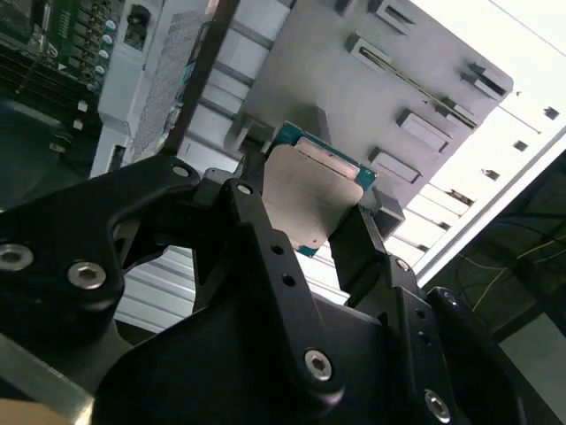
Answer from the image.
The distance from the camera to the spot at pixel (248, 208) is 10.0 cm.
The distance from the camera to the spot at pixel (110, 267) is 6.5 cm.
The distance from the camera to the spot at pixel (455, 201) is 41.2 cm.
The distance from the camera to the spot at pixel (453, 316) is 10.6 cm.
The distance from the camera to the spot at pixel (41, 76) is 32.6 cm.
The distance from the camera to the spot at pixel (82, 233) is 6.9 cm.
